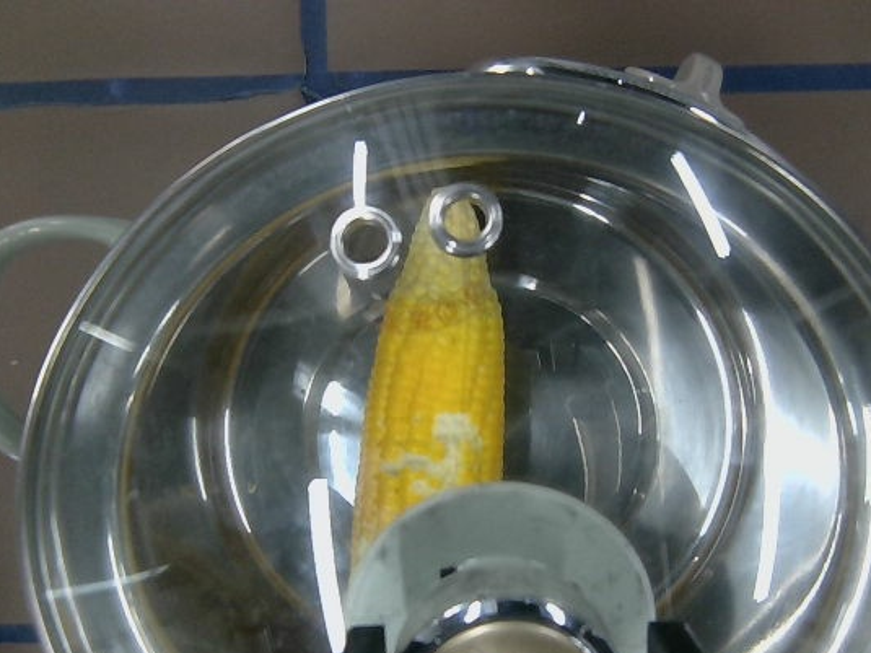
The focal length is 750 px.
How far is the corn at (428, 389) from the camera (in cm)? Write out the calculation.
Real size ≈ 4.3 cm
Edge pixels: (370, 383), (503, 398)
Apparent size = √((503 - 370)² + (398 - 383)²) = 134 px
Depth = focal length · real size / apparent size = 750 · 4.3 / 134 = 24.1 cm
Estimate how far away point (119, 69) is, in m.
0.29
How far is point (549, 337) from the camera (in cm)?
28.6
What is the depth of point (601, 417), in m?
0.29
